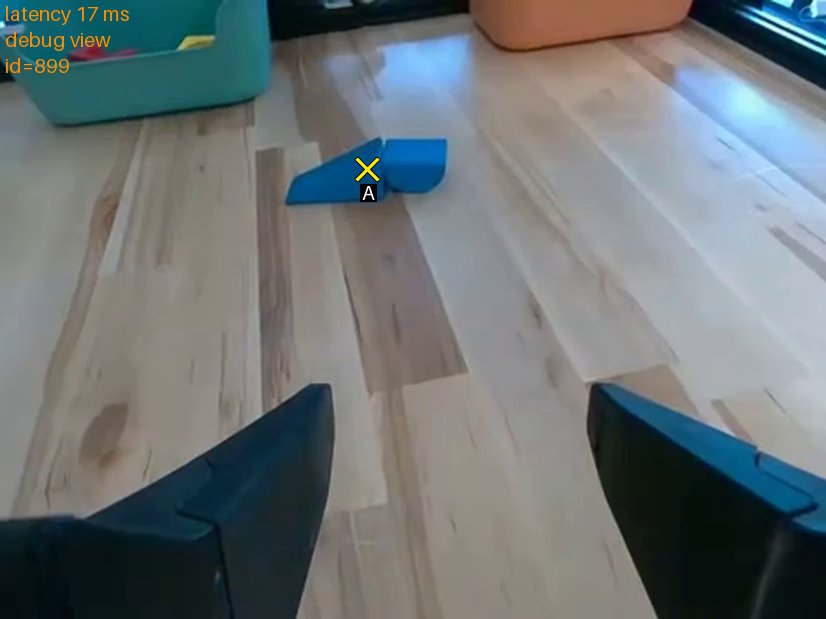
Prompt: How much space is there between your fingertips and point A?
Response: 24.5 cm.

